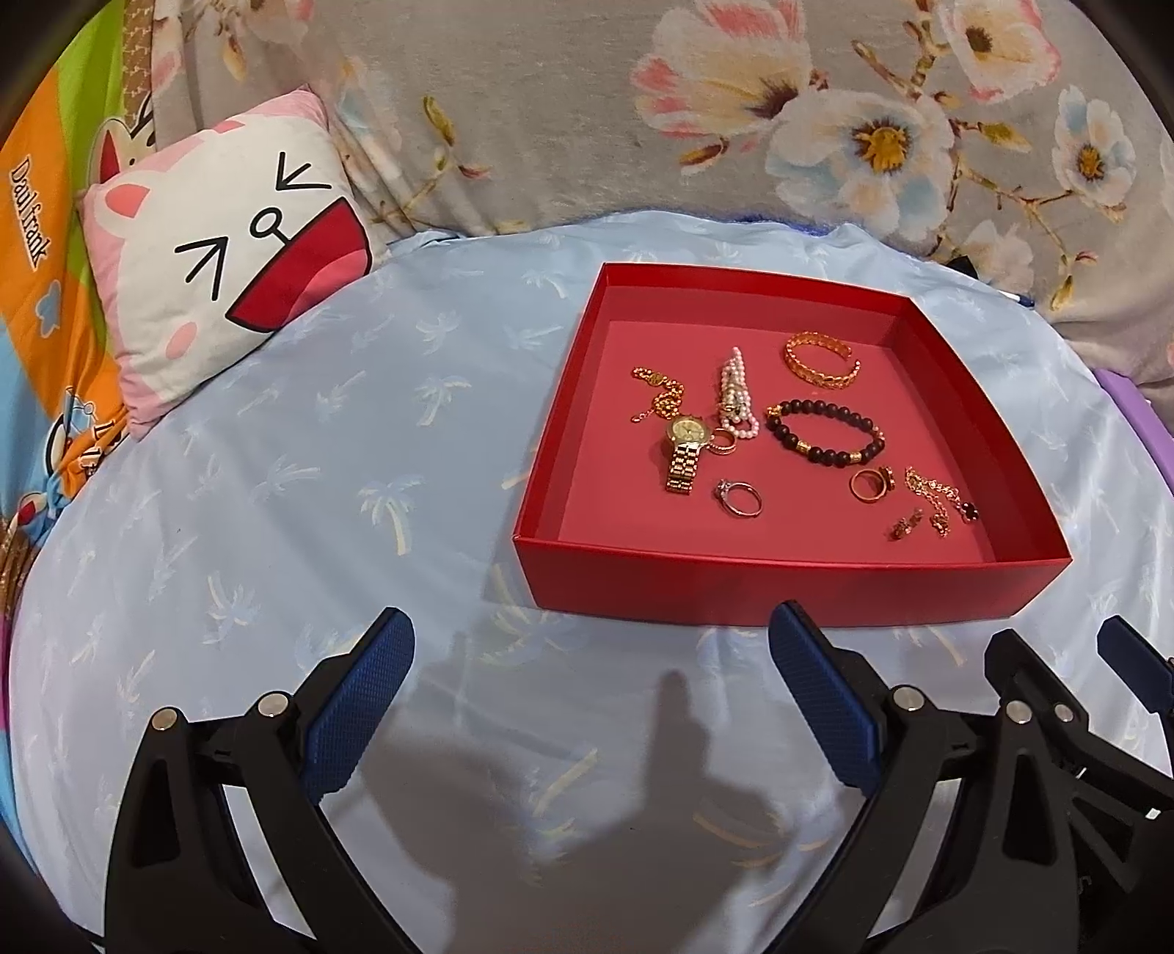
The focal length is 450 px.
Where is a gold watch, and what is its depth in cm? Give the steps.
Location: (690, 435)
Edges: (669, 491), (694, 417)
Apparent size = √((694 - 669)² + (491 - 417)²) = 78 px
True size ≈ 3.9 cm
Depth = focal length × true size / apparent size = 450 × 3.9 / 78 = 22.5 cm
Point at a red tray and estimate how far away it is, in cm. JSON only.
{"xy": [706, 574], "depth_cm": 13.9}
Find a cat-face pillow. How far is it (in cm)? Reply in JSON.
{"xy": [238, 227], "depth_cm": 29.7}
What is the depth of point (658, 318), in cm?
30.3
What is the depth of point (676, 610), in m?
0.16
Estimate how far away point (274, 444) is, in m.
0.26
